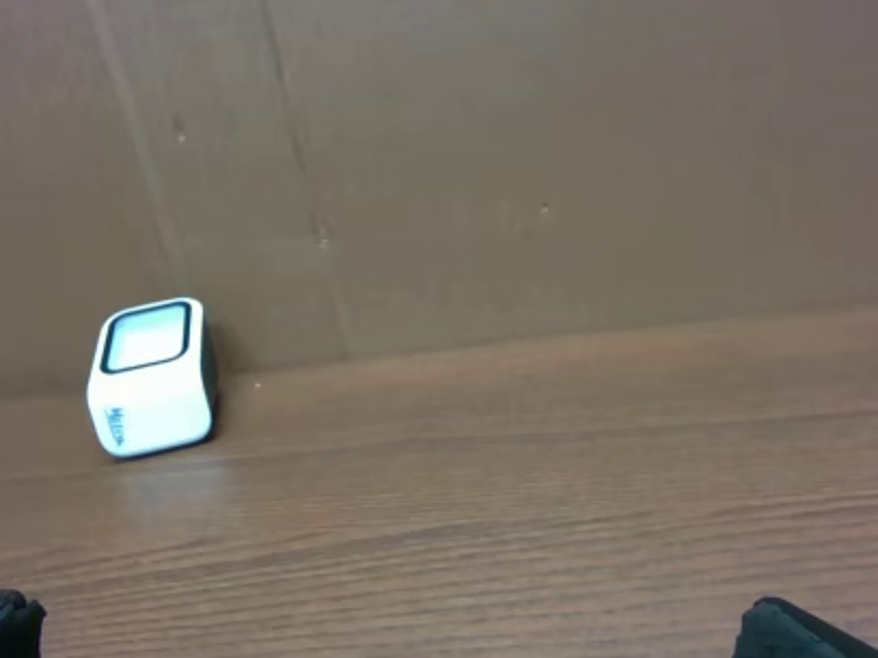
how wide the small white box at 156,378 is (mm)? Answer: 95 millimetres
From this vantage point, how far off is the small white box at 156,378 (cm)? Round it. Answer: 54 centimetres
